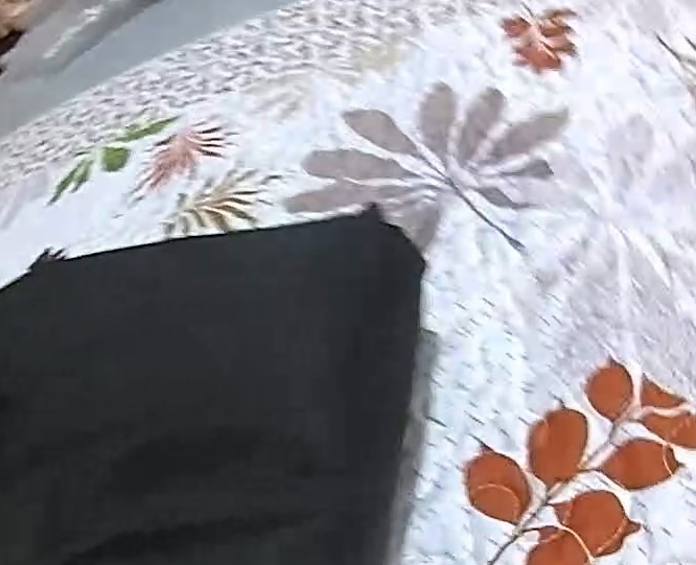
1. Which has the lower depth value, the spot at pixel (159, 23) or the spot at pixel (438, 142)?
the spot at pixel (438, 142)
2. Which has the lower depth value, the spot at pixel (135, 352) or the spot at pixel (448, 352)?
the spot at pixel (135, 352)
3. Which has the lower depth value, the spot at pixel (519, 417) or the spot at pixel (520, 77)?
the spot at pixel (519, 417)
